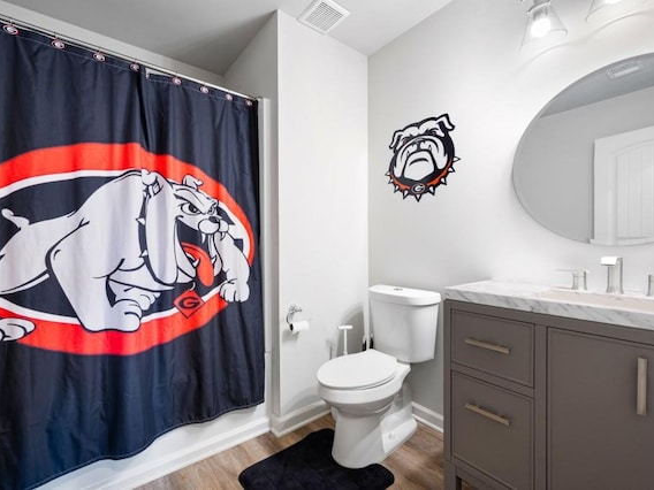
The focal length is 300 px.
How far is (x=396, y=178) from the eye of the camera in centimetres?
214

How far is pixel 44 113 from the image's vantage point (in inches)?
48.0

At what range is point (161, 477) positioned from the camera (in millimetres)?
1490

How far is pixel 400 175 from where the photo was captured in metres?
2.11

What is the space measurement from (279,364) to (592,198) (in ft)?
5.86

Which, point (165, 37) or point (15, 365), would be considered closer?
point (15, 365)

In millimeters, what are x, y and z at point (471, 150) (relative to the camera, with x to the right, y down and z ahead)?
(806, -534, 1763)

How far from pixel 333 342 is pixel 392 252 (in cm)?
75

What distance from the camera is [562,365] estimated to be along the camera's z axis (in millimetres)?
1073

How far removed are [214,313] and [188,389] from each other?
409 millimetres

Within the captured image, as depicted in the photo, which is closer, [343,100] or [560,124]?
[560,124]

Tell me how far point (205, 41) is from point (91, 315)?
6.36 ft

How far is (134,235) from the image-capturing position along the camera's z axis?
1.41m

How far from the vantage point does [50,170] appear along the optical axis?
1.23 meters

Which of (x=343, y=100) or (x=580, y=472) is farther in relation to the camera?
(x=343, y=100)

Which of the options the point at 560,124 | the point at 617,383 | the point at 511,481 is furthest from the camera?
the point at 560,124

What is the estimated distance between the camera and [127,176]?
1407 millimetres

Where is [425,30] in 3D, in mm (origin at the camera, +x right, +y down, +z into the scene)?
(614, -1354, 1960)

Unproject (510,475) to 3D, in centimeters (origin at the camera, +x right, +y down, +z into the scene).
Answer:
(69, 87, 119)

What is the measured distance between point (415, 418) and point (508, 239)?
4.11 ft

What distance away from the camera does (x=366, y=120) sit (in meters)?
2.33

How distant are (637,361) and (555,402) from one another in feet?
0.90

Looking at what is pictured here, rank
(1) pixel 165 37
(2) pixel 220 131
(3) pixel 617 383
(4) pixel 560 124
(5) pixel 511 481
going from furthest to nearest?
1. (1) pixel 165 37
2. (2) pixel 220 131
3. (4) pixel 560 124
4. (5) pixel 511 481
5. (3) pixel 617 383
